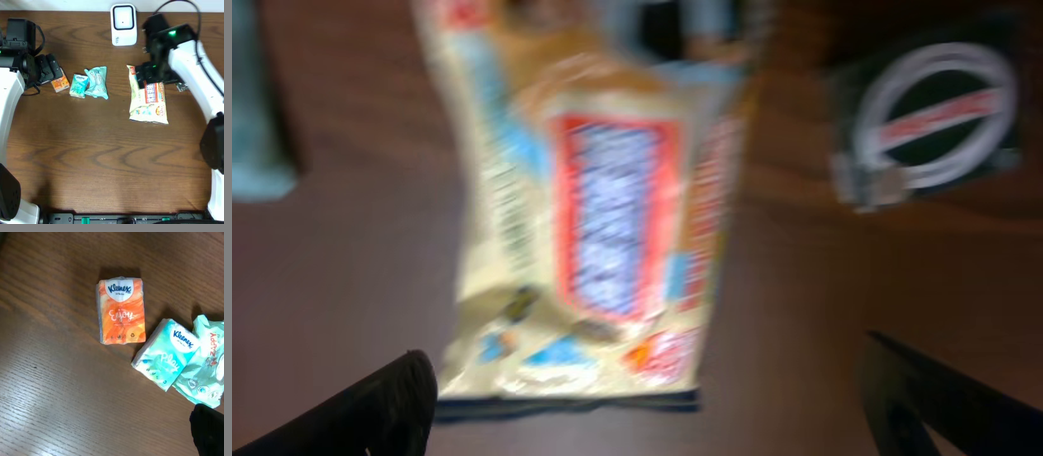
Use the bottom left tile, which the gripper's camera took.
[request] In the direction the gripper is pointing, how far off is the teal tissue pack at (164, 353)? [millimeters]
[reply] Roughly 140 millimeters.
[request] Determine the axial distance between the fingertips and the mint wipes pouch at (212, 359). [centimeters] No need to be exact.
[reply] Looks like 14 centimeters.
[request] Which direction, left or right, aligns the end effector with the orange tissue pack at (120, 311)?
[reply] My answer: right.
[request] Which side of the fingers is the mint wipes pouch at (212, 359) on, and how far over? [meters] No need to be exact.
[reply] Probably 0.15 meters right.
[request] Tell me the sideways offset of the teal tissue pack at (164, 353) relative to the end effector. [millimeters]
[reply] My estimate is 90 millimeters right.
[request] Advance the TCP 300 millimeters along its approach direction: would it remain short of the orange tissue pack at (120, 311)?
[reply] No.
